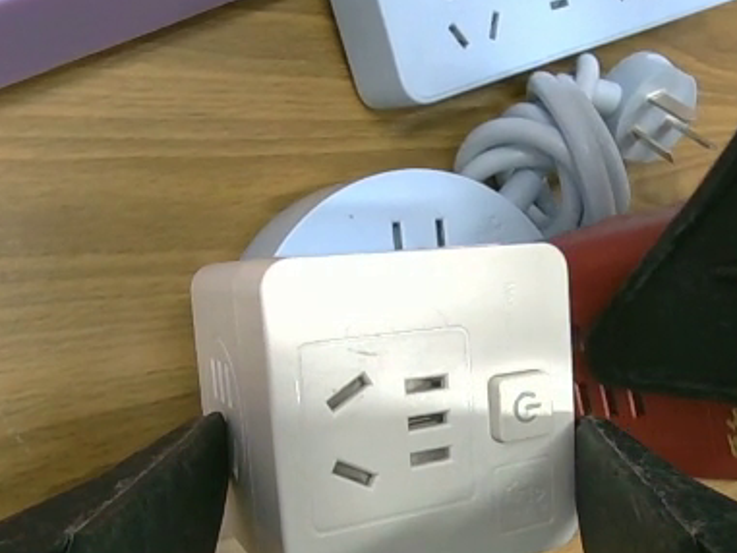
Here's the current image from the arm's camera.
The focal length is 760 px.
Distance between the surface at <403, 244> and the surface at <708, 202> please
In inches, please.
3.3 inches
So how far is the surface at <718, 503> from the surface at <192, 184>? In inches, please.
6.1 inches
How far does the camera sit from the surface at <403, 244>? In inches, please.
7.6 inches
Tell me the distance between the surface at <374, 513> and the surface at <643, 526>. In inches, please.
1.8 inches
